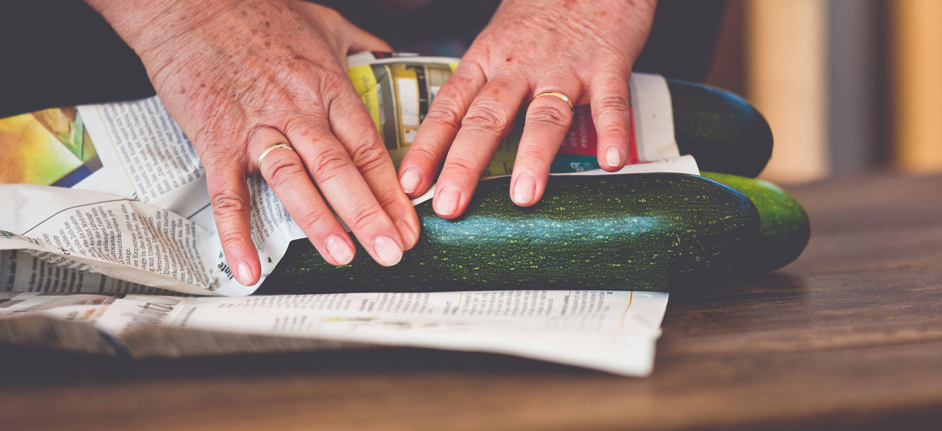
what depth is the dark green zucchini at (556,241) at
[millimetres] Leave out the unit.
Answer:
340
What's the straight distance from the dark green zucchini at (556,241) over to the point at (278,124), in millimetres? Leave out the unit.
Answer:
149
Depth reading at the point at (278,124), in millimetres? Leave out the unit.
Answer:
363
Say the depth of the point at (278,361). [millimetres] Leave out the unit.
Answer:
261
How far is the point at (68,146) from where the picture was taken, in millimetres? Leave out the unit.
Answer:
385
